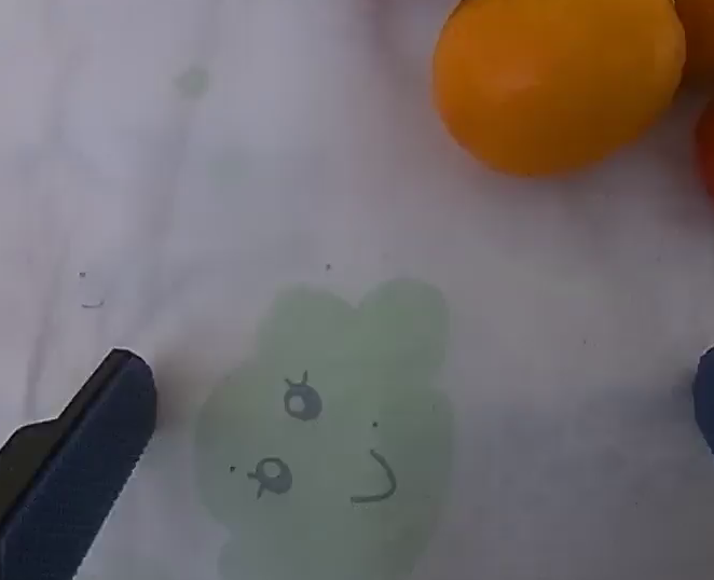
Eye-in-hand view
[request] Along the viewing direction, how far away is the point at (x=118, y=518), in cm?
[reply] 11.5 cm
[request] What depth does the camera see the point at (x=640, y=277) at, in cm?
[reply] 11.3 cm
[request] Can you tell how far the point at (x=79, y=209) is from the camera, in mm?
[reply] 128 mm
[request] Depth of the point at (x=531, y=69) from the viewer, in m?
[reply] 0.091 m
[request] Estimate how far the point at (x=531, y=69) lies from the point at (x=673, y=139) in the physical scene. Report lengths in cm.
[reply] 4.4 cm
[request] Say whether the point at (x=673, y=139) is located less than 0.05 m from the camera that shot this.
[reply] no
